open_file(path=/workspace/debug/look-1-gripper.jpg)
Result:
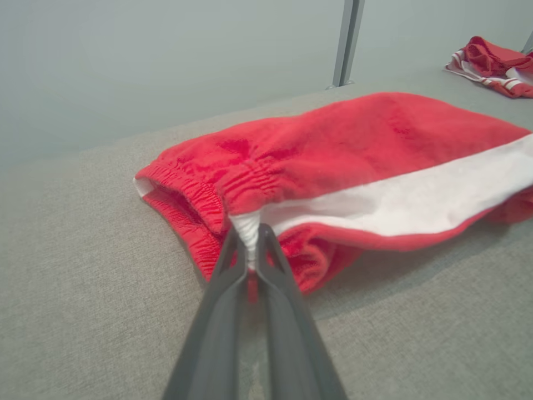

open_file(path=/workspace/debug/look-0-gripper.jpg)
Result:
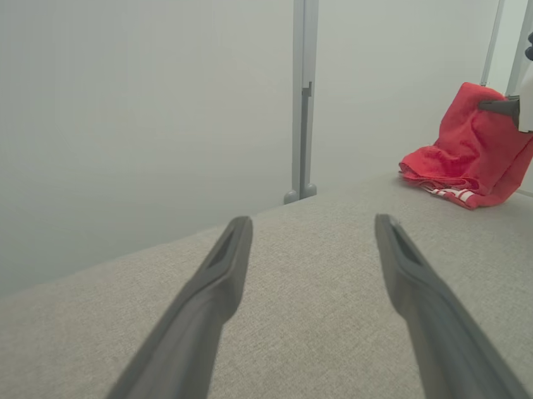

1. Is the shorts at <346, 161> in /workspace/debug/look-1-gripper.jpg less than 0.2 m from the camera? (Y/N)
Y
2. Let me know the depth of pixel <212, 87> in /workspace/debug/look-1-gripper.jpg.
about 0.629 m
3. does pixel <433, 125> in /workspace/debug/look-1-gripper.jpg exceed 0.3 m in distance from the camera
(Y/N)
N
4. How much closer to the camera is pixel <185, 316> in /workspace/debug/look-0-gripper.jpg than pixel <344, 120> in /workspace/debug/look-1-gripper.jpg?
0.078 m
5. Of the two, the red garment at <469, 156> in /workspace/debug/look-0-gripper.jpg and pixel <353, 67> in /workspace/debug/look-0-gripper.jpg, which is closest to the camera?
the red garment at <469, 156> in /workspace/debug/look-0-gripper.jpg
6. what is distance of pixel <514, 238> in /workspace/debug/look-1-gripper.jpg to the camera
about 0.197 m
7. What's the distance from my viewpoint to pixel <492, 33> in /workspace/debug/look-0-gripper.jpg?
about 1.055 m
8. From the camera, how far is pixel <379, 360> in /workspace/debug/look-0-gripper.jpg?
about 0.180 m
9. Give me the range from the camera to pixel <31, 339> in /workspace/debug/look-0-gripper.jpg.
about 0.221 m
